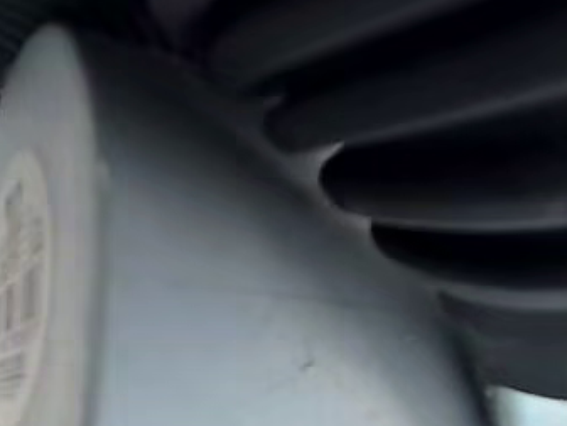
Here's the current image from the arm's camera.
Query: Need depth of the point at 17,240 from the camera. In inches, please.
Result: 2.9 in
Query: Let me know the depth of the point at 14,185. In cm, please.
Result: 7.9 cm
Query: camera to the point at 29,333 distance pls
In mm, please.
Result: 67 mm
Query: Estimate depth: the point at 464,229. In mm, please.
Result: 65 mm
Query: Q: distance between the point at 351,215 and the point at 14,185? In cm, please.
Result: 5.2 cm
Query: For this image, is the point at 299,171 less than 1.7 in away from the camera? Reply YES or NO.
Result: NO
